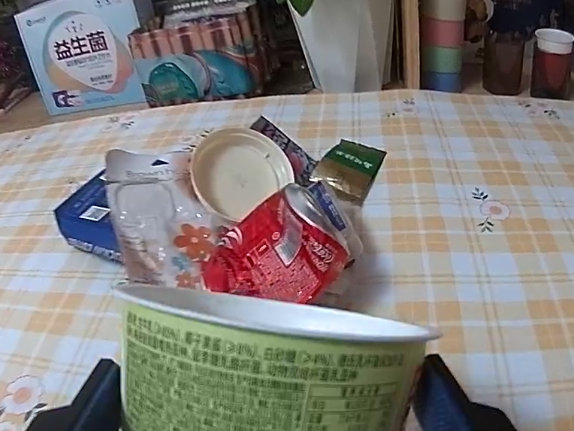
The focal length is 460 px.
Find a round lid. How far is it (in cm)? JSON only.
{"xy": [239, 169], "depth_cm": 41.2}
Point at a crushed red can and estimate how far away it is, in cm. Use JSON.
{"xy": [285, 250], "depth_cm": 32.2}
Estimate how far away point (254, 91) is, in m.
0.70
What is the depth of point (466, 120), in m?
0.55
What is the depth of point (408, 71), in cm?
61.5
